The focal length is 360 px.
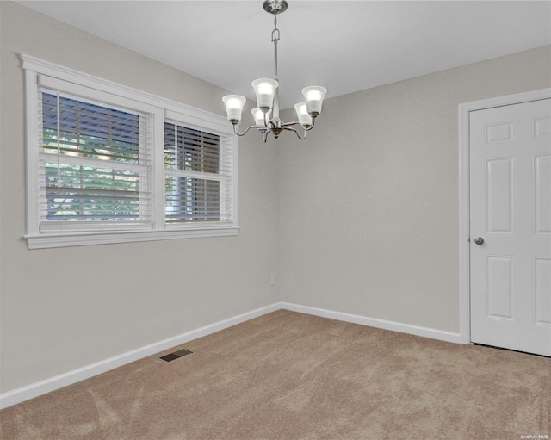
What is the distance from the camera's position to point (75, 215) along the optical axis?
8.39 ft

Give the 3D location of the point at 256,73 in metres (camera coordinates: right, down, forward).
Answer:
(-0.18, -1.37, 3.34)

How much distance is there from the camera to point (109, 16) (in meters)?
2.41

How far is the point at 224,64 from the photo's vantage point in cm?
314

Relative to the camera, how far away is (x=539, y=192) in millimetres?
2861

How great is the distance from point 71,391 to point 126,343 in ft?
1.71

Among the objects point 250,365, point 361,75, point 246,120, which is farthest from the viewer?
point 246,120

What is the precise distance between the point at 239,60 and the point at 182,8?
2.65 feet

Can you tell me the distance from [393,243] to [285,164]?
5.31ft

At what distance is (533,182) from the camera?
288cm

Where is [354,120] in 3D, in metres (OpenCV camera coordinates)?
(0.84, -1.07, 3.83)

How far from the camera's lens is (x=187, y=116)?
3.32 m

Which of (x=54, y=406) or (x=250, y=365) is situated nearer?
(x=54, y=406)

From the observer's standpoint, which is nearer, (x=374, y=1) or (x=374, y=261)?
(x=374, y=1)

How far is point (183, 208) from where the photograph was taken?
3.38 meters

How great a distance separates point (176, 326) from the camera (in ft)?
10.6

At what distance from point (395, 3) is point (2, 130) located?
2.57 metres

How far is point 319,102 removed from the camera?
87.3 inches

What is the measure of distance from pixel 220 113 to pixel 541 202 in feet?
9.71

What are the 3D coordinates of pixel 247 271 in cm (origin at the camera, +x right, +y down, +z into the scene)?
(-31, 58, 401)

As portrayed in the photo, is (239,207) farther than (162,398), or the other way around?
(239,207)

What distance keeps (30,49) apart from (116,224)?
1.29 m

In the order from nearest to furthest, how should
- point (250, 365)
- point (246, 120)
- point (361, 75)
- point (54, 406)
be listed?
1. point (54, 406)
2. point (250, 365)
3. point (361, 75)
4. point (246, 120)
